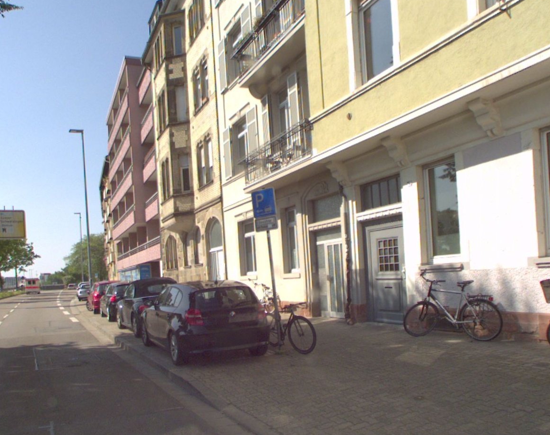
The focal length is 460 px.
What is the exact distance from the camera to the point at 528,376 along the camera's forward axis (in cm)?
559

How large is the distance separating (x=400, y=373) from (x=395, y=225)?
5.04m

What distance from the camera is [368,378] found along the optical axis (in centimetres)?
607

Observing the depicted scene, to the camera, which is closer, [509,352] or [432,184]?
[509,352]

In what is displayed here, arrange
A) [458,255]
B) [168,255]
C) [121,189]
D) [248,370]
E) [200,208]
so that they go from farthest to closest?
[121,189], [168,255], [200,208], [458,255], [248,370]

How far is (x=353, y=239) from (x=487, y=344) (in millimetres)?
4534

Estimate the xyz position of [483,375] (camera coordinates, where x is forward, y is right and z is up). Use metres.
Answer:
(5.70, 2.52, -1.92)

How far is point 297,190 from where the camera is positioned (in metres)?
13.9

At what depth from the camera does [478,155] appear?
28.7 ft

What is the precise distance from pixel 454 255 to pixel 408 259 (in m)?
0.96

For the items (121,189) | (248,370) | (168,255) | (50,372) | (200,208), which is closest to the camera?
(248,370)

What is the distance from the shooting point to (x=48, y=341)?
1224cm

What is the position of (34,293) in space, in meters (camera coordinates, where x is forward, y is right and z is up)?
(71.11, -39.87, -12.09)

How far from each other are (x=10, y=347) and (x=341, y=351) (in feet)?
28.6

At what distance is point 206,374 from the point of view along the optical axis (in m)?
6.62

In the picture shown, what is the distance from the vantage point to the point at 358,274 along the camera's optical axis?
37.8ft

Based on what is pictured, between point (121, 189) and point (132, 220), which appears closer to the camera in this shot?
point (132, 220)

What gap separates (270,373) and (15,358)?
626 centimetres

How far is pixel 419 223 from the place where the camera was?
390 inches

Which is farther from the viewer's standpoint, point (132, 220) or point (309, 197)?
point (132, 220)

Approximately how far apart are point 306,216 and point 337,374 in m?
7.55

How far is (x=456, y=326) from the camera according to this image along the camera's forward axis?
27.7 feet

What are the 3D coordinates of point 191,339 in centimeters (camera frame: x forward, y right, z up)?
(718, -138, -194)
